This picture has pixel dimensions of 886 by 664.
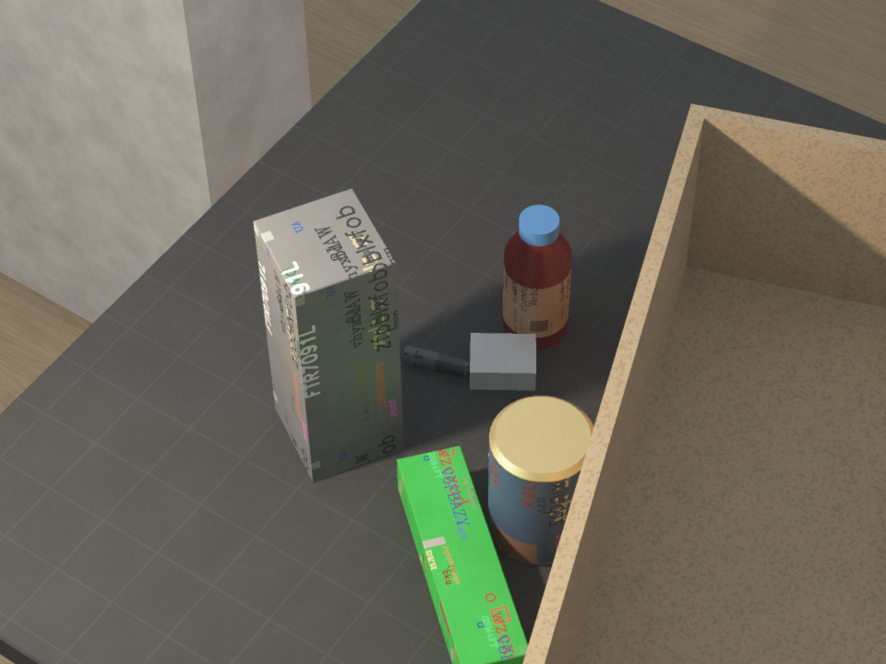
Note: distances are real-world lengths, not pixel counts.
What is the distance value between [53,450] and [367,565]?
0.855ft

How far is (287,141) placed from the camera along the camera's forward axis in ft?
5.79

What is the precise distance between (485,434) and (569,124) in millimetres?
341

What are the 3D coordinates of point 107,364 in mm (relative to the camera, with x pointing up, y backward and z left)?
(-25, -1611, 261)

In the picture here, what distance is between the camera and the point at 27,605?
1.47 metres

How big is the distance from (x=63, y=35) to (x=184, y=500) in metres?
0.98

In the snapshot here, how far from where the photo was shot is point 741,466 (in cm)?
154.0

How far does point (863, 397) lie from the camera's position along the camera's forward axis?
5.182ft

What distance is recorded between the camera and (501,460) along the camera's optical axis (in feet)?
4.64

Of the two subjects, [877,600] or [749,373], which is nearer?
[877,600]

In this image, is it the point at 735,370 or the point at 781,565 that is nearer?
the point at 781,565

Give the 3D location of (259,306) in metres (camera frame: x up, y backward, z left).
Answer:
(0.020, -1.647, 0.146)

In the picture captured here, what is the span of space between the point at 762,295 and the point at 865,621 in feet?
1.00

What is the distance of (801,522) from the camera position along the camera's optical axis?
1.51 metres

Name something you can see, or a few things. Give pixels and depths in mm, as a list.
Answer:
- bottle [537,278]: 1551 mm
- box [332,332]: 1418 mm

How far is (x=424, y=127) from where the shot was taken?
1774mm

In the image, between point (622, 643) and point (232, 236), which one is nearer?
point (622, 643)

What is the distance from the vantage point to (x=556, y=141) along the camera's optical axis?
1762mm
